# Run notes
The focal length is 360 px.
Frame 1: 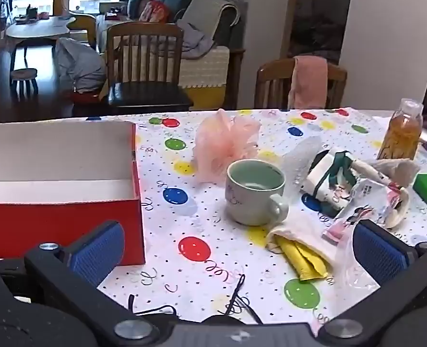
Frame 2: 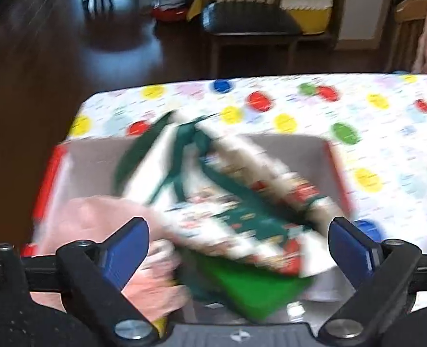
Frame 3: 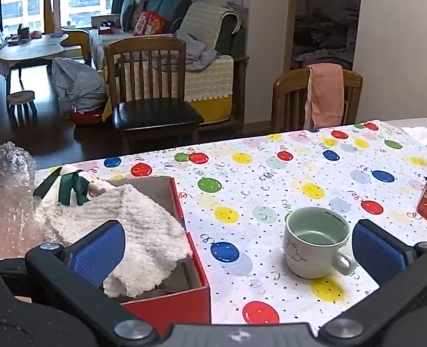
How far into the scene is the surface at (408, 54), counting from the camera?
111.1 cm
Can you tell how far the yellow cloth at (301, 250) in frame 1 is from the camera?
47.4 cm
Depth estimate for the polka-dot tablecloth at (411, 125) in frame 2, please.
53.0 cm
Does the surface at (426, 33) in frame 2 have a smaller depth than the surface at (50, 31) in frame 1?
yes
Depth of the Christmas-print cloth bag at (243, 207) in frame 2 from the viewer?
29.5 cm
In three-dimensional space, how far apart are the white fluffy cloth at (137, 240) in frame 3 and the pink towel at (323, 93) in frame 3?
114.6 cm
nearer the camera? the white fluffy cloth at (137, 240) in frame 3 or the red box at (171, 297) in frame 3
the red box
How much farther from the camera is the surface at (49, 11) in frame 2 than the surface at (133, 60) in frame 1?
69.4 cm
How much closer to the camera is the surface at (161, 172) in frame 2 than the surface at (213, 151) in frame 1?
28.8 cm
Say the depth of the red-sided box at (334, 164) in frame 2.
33.2 cm
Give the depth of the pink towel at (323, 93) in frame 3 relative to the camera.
133.5 cm
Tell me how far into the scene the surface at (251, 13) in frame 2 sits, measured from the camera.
156.9 cm
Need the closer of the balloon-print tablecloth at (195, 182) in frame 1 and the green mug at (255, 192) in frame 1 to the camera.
the green mug
